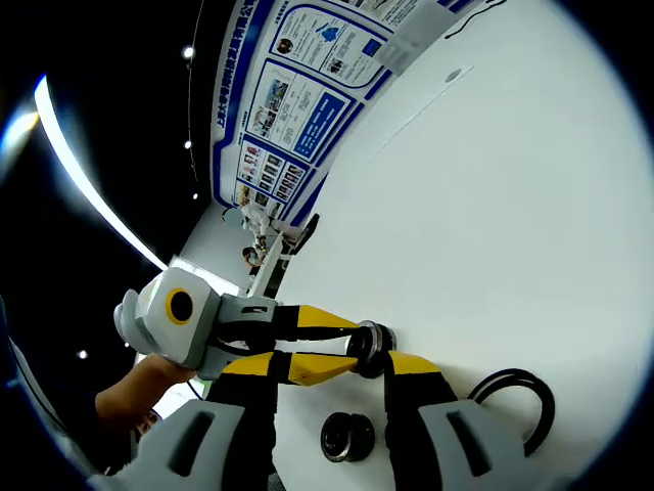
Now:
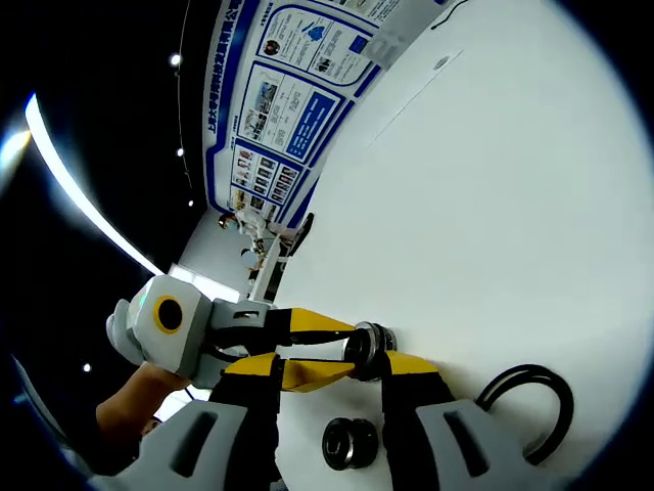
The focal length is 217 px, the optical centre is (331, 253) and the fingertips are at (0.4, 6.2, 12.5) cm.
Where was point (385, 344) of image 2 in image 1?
[386, 343]
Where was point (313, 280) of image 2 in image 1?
[316, 278]
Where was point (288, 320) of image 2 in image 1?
[296, 316]
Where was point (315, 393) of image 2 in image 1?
[316, 387]
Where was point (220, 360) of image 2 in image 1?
[226, 352]
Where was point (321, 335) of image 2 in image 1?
[326, 331]
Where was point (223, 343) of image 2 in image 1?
[229, 336]
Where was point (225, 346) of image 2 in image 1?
[230, 339]
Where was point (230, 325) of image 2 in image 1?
[238, 319]
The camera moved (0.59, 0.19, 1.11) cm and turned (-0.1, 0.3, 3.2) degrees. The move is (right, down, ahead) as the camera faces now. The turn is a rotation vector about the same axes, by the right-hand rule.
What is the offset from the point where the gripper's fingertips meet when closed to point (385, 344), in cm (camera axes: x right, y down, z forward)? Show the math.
Same point in image 1: (386, 343)
Lens distortion: small
With the camera's turn undone = (386, 343) rotated by (0.1, -0.3, -3.2) degrees = (390, 339)
Shift in x = 390 - 385 = 5 px, too small to triangulate
Estimated depth: about 12.5 cm
Right of the camera: about 3.4 cm
Down from the camera: about 5.8 cm
Offset = (right, down, depth) - fingertips = (3.4, 5.8, 12.5) - (0.4, 6.2, 12.5) = (3.0, -0.4, 0.0) cm
Would closing now pinch that exact spot? maybe
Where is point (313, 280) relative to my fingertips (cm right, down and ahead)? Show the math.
Same point in image 1: (316, 278)
Lens distortion: small
With the camera's turn undone = (316, 278) rotated by (0.1, -0.3, -3.2) degrees = (316, 278)
Shift in x = 316 - 313 = 3 px, too small to triangulate
Estimated depth: about 36.5 cm
Right of the camera: about -3.1 cm
Down from the camera: about 4.7 cm
Offset = (right, down, depth) - fingertips = (-3.1, 4.7, 36.5) - (0.4, 6.2, 12.5) = (-3.5, -1.5, 24.0) cm
Would closing now pinch that exact spot? no
